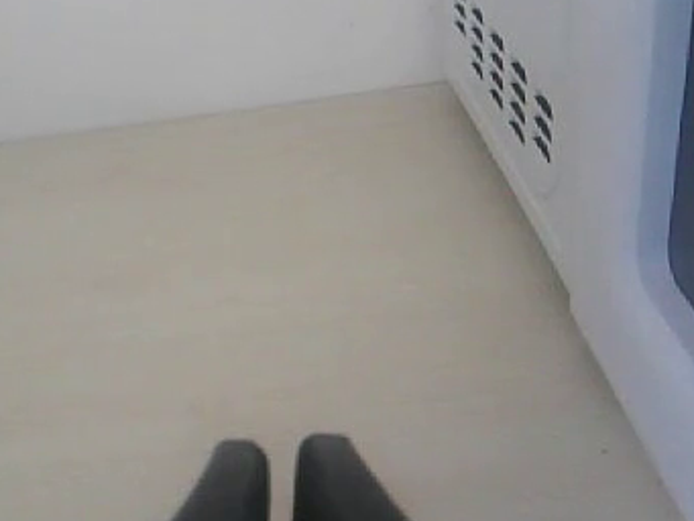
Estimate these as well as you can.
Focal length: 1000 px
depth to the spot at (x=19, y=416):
40.9 cm
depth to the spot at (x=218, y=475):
10.0 cm
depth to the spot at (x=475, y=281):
45.9 cm
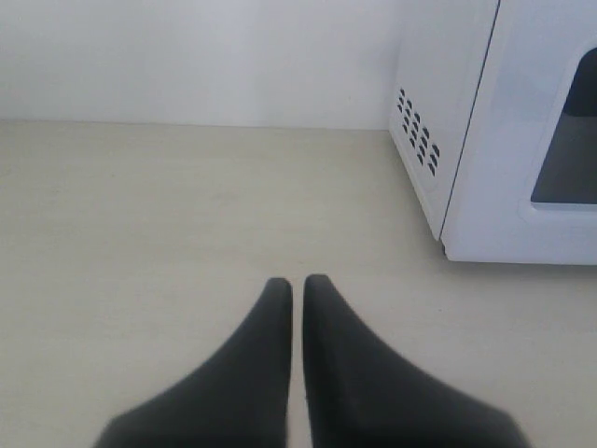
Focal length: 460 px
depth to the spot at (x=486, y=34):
31.6 cm
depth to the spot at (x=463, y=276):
39.2 cm
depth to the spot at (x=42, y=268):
38.5 cm
